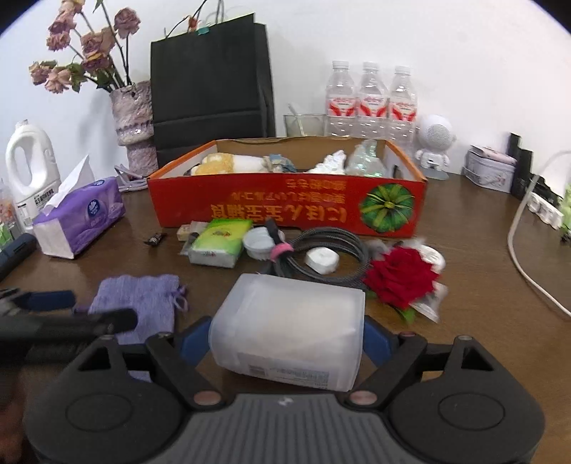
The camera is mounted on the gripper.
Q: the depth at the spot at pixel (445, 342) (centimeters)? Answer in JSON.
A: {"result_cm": 16.7}
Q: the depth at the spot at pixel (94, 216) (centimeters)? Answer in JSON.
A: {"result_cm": 30.9}
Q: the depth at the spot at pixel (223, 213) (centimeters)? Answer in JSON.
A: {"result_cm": 30.0}
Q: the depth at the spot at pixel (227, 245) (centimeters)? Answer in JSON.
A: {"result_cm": 25.1}
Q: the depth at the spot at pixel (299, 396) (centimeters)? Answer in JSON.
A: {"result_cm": 5.7}
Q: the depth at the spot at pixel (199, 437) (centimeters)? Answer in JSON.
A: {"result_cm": 4.2}
